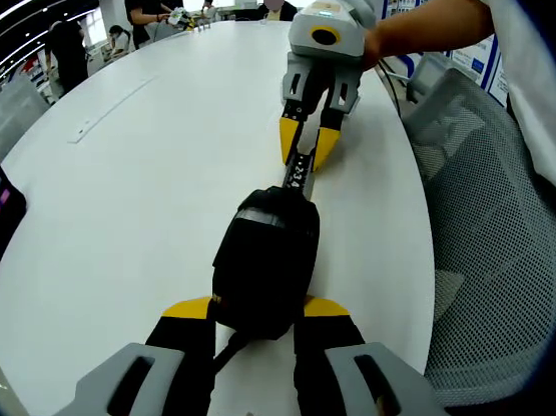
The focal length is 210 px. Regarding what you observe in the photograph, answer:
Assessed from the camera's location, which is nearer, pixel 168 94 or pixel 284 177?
pixel 284 177

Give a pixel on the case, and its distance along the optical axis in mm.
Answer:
[262, 258], 84 mm

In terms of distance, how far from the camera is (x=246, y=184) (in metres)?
0.221

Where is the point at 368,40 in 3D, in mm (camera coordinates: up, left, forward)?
(217, -125, 195)

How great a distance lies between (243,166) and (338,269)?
0.149m

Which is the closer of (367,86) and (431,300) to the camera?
(431,300)

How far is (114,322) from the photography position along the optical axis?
5.00 inches

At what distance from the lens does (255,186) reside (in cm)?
22.0

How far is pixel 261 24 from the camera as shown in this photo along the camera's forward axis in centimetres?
103.7

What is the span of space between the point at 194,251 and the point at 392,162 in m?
0.266

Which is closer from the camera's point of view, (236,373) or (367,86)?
(236,373)

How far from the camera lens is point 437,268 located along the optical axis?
19.7cm

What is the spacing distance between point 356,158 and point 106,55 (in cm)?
330.7

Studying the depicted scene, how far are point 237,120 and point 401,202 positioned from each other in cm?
24.6

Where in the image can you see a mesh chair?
(478, 258)

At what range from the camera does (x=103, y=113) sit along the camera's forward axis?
1.040 feet

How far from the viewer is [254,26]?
0.970 meters

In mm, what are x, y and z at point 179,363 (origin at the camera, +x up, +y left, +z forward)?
(-52, 31, 51)

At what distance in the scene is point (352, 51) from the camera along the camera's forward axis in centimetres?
15.3
